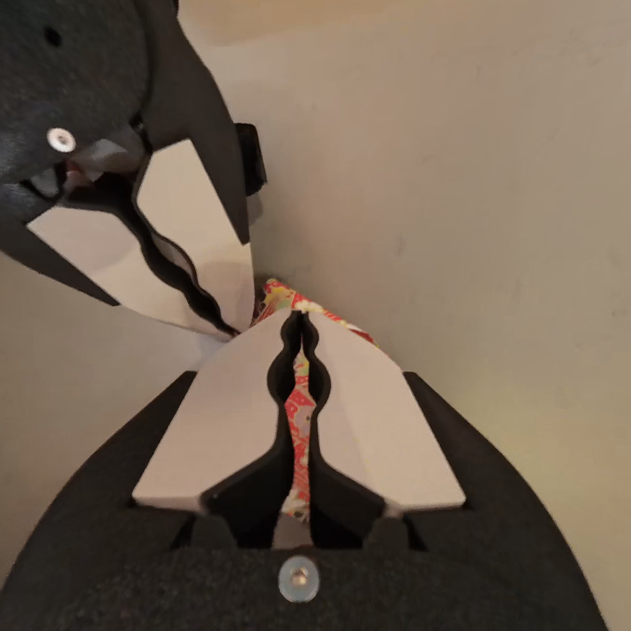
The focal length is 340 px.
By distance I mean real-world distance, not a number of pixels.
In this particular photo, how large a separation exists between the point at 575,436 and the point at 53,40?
21.9 cm

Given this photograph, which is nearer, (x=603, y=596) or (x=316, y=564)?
(x=316, y=564)

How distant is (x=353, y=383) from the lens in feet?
0.29

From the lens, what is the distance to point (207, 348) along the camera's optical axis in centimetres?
18.2

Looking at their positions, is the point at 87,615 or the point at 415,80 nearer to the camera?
the point at 87,615

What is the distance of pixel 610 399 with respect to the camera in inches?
5.74

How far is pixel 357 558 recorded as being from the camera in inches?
1.92

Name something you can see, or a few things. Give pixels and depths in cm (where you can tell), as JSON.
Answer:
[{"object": "paper", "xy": [300, 433]}, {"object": "pale table", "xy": [513, 243], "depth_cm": 16.6}]

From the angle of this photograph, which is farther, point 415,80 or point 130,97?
point 415,80

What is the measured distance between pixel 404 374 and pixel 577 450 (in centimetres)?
10.7

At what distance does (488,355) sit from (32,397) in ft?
0.83

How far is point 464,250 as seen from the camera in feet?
0.56

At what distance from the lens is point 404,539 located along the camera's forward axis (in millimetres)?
55

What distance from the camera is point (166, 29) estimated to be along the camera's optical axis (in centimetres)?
9.4

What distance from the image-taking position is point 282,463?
0.223 feet

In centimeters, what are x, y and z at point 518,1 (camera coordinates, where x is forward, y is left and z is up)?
(19.0, -10.2, 15.6)

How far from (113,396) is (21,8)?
16.3 cm

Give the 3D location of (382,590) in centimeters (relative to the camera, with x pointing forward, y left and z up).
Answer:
(4.5, -0.9, -3.9)
